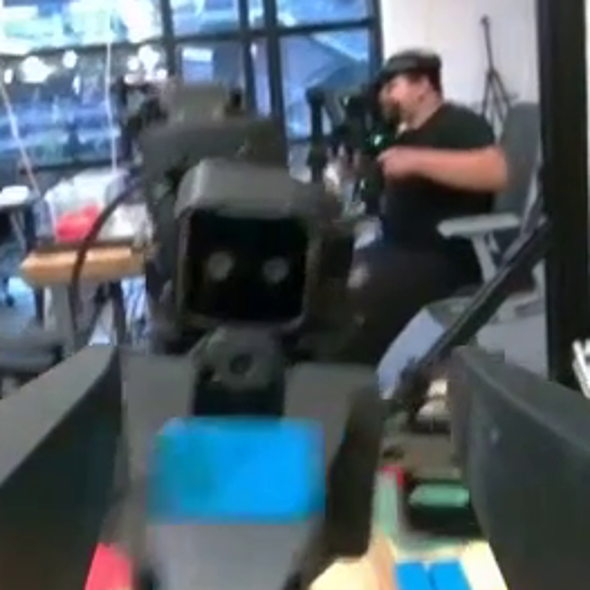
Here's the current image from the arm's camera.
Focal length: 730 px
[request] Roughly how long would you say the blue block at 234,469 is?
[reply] I'd say 2.6 cm.
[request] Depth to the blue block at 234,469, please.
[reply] It's 10.8 cm away.
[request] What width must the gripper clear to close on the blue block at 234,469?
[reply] I'd put it at 1.5 cm.
